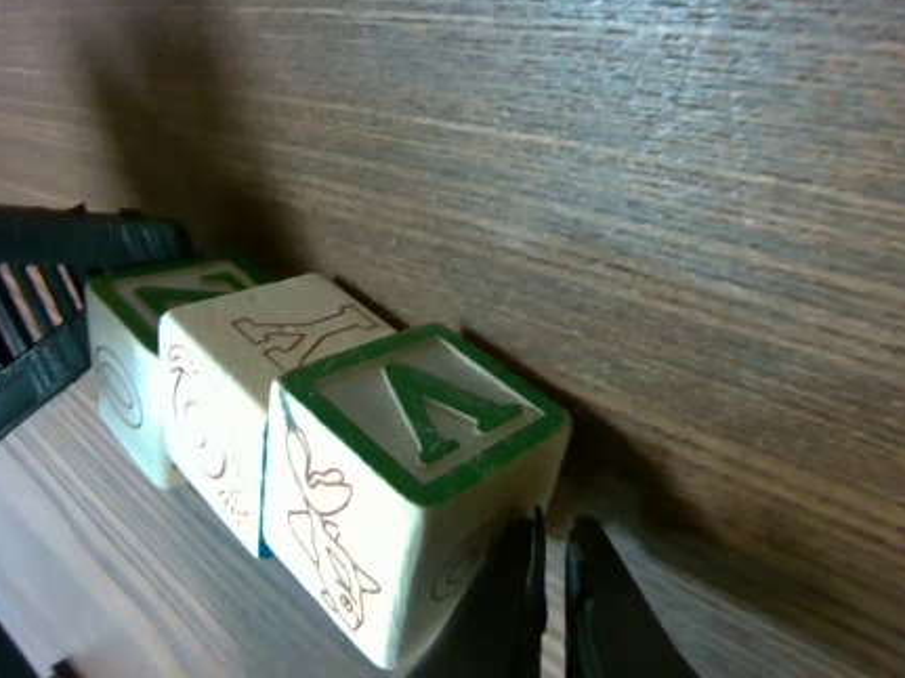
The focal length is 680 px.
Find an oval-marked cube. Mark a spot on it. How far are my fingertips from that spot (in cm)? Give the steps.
Where the fingertips would meet: at (552, 548), depth ≈ 9.5 cm
Oval-marked cube: at (418, 437), depth ≈ 8.7 cm
Ahead = object depth - fingertip depth = 8.7 - 9.5 = -0.8 cm
Right of the fingertips ≈ -1.7 cm
Down from the fingertips ≈ -1.7 cm
Straight-line distance = √(ahead² + right² + down²) = √((-0.8)² + (-1.7)² + (-1.7)²) = 2.5 cm
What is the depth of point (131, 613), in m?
0.26
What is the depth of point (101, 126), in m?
0.17
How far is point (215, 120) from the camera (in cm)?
13.8
